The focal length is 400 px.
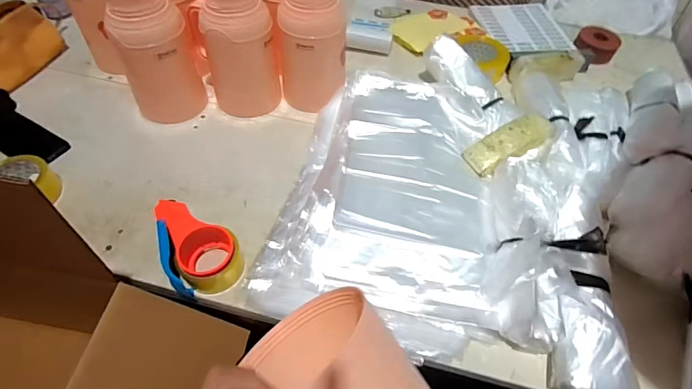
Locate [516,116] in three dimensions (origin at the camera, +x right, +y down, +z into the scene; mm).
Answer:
(337, -154, 781)

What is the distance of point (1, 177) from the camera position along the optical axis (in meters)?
0.363

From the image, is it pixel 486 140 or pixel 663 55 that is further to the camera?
pixel 663 55

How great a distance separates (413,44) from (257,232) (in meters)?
0.640

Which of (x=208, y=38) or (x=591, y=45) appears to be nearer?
(x=208, y=38)

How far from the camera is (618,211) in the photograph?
0.617 metres

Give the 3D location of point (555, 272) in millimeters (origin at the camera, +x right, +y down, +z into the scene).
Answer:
(297, 111, 559)

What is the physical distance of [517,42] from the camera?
1021mm

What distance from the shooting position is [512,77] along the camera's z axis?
922mm

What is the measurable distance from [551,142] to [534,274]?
32.3 cm

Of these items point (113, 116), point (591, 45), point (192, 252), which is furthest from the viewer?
point (591, 45)

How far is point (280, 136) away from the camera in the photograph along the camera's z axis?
78.7cm

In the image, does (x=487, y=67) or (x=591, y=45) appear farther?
(x=591, y=45)

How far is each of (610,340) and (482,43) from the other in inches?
26.87

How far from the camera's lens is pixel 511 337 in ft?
1.758

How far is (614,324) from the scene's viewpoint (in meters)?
0.519

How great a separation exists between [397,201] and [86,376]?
0.465 m

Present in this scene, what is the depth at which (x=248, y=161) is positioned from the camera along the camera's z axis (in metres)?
0.744

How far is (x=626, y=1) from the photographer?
1.263m

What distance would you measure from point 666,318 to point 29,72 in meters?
1.277

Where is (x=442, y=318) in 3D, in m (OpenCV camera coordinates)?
(0.135, 0.173, 0.553)

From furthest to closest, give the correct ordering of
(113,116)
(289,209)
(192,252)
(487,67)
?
(487,67) > (113,116) > (289,209) > (192,252)

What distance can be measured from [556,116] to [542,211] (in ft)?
0.844
